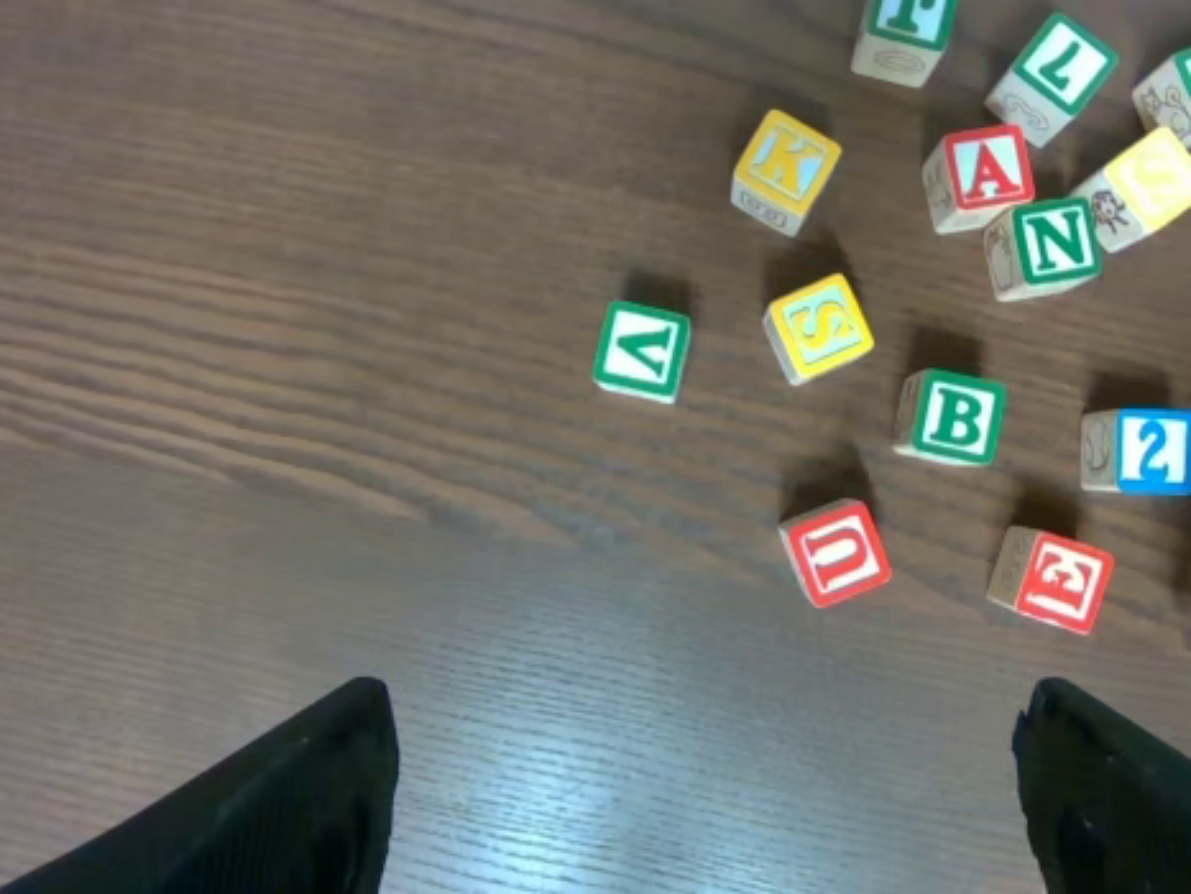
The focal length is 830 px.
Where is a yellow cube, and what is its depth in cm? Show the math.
Location: (816, 330)
Edge pixels: (773, 349), (859, 311)
Size in the image = sqrt((859 - 773)^2 + (349 - 311)^2) = 94 px
Physical size: about 3.4 cm
Depth = focal length * physical size / size in the image = 830 * 3.4 / 94 = 30.0 cm
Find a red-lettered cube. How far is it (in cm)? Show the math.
Location: (834, 545)
Edge pixels: (820, 508), (852, 597)
Size in the image = sqrt((852 - 820)^2 + (597 - 508)^2) = 95 px
Physical size: about 3.3 cm
Depth = focal length * physical size / size in the image = 830 * 3.3 / 95 = 28.8 cm
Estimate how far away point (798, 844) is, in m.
0.320
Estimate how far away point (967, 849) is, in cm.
32.1
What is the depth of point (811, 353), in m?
0.297
